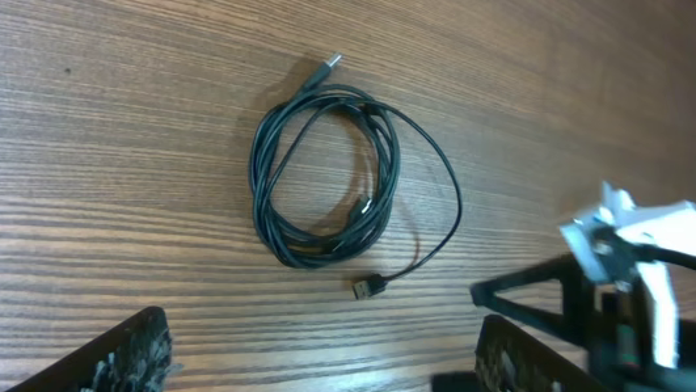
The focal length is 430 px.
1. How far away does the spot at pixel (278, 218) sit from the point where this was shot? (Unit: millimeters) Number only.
305
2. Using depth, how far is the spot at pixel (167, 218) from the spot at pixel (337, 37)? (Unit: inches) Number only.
7.2
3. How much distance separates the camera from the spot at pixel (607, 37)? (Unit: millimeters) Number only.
532
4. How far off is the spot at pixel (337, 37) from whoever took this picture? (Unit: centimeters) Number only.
32.6
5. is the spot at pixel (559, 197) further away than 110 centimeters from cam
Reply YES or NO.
NO
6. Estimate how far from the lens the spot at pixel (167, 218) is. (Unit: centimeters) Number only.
26.7
